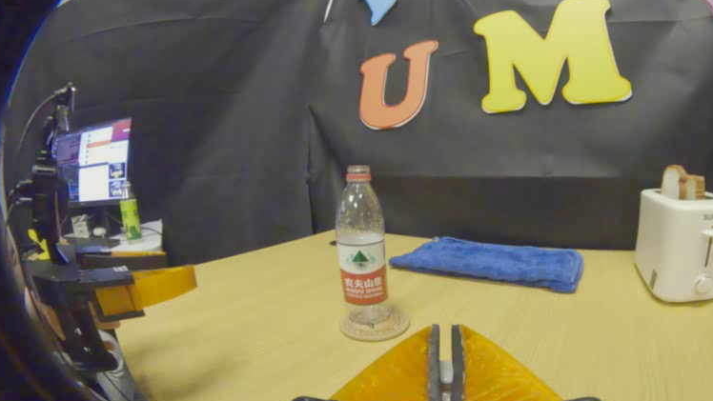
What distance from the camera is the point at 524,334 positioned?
0.28 m

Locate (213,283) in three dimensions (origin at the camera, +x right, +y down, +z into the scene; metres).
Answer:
(-0.313, 0.189, 0.567)

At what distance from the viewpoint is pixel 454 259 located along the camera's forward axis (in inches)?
20.64

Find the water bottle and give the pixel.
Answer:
[363, 258]

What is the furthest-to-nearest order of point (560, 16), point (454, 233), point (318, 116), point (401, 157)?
1. point (318, 116)
2. point (401, 157)
3. point (454, 233)
4. point (560, 16)

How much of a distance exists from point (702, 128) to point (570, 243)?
0.41 meters

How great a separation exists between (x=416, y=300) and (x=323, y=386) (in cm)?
22.6

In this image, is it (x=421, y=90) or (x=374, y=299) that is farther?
(x=421, y=90)

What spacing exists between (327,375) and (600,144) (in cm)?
63.7

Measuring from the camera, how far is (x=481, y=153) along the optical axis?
67.1 cm

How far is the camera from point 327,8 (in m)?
1.19

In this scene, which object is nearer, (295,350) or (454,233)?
(295,350)

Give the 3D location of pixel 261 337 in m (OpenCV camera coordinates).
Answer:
(-0.141, 0.201, 0.356)

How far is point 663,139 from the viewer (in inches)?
12.78

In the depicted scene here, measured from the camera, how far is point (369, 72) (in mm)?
966

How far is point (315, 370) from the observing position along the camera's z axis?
0.911 ft

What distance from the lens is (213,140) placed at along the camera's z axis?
1.05 metres

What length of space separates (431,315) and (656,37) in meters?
0.72
